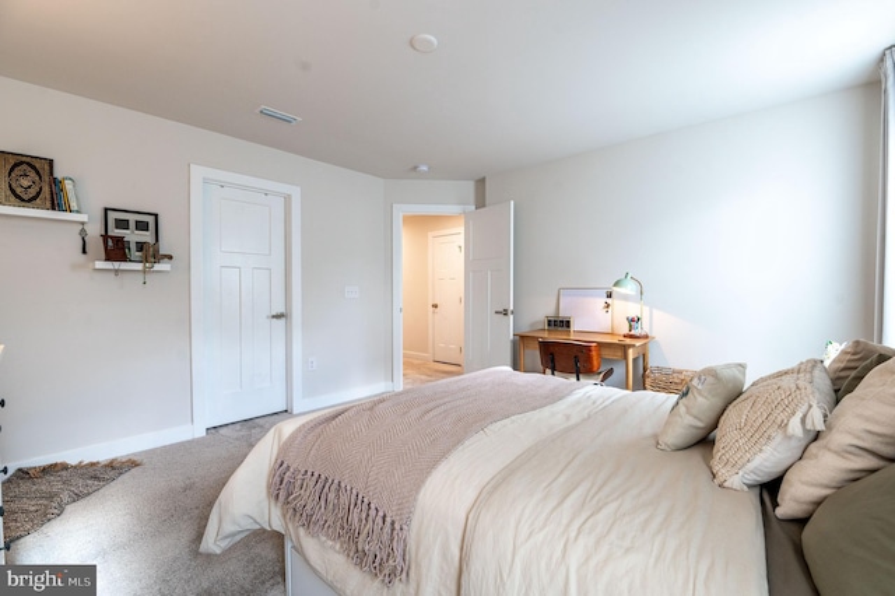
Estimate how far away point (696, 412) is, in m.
1.15
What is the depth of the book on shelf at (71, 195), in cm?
258.0
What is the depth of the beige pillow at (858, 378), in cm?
107.6
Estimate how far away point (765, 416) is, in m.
0.90
